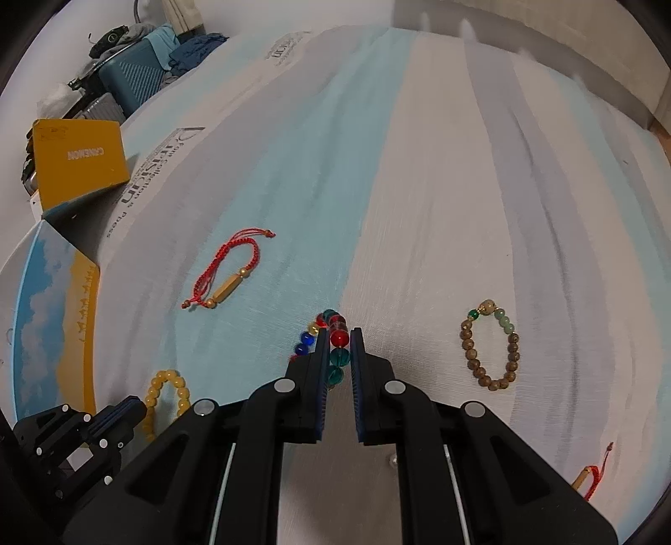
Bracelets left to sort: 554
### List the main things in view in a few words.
Bracelets, striped sheet, open box, suitcase, clothes, gripper

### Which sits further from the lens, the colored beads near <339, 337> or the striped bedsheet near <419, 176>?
striped bedsheet

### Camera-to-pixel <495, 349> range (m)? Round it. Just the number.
0.17

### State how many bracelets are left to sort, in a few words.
554 bracelets

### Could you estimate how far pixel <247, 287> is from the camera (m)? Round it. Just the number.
0.20

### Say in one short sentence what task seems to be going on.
The gripper seems to be picking up a bracelet from the bed.

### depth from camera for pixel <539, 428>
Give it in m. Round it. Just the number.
0.13

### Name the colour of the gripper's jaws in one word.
Black

